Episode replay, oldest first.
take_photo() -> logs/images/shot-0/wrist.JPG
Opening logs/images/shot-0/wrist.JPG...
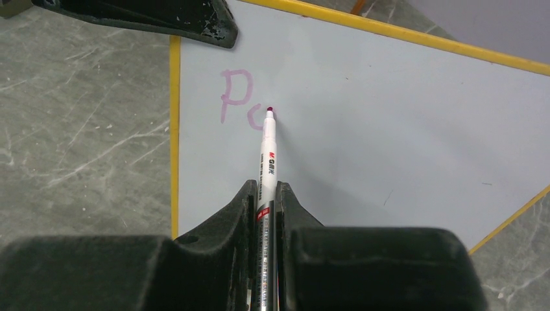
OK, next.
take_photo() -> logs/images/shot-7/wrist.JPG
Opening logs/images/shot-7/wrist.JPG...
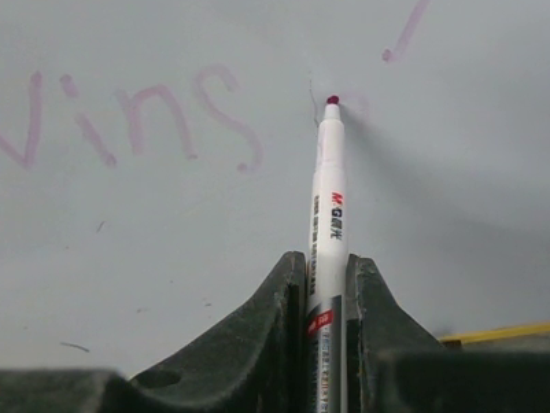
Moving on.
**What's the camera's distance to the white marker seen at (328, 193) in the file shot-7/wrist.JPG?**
159 mm

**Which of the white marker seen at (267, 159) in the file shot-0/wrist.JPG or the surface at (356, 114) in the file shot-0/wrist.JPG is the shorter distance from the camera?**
the white marker seen at (267, 159) in the file shot-0/wrist.JPG

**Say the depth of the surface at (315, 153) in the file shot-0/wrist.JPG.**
220 mm

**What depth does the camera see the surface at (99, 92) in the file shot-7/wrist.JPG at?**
187 mm

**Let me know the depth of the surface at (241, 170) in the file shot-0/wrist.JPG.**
227 mm

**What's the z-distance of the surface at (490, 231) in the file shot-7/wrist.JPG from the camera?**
228 mm

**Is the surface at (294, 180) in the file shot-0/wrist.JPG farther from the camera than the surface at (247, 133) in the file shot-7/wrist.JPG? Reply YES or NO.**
YES

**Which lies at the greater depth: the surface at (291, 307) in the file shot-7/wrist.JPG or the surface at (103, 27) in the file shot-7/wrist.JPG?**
the surface at (103, 27) in the file shot-7/wrist.JPG

